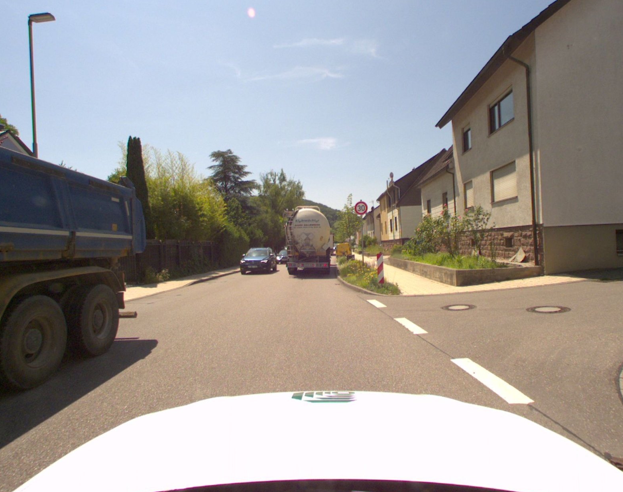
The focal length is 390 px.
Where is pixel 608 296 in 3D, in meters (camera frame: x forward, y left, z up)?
(8.14, -6.35, -1.06)

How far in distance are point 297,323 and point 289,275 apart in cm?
1482

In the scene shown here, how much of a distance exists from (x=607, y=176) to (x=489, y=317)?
7.92m

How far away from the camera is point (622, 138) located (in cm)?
1165

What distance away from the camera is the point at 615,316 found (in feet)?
21.1

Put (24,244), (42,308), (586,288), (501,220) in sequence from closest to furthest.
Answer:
1. (24,244)
2. (42,308)
3. (586,288)
4. (501,220)

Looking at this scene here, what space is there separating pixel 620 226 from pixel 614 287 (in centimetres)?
383

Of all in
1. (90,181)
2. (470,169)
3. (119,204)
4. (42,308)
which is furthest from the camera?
(470,169)

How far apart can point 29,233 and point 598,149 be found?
47.1 ft

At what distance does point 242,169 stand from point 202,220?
118 ft

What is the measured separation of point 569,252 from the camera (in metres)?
11.8

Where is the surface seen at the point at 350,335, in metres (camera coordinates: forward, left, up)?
(6.67, -0.68, -1.52)

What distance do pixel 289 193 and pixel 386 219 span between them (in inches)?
993

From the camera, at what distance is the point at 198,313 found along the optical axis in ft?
31.2

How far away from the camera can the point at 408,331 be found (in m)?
6.82

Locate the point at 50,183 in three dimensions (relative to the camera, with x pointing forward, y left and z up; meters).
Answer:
(4.85, 3.23, 0.77)

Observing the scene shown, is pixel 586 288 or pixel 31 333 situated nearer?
pixel 31 333

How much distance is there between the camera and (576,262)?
38.8 ft

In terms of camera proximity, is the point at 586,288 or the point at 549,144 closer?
the point at 586,288

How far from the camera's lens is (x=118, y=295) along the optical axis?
249 inches

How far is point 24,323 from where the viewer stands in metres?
4.34

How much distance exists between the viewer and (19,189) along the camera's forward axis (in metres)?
4.30
